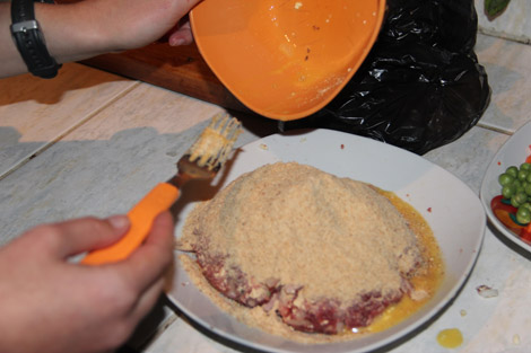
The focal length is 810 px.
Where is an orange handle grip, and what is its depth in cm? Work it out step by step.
Position in the image: (137, 224)
Endpoints: (98, 264), (174, 186)
Apparent span = √((174 − 98)² + (264 − 186)²) = 109 px
Physical span ≈ 8.5 cm
Depth = focal length × physical span ÷ apparent span = 810 × 8.5 ÷ 109 = 63.2 cm
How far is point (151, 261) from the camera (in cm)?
59.5
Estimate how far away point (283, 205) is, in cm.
73.8
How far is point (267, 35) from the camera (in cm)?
88.9
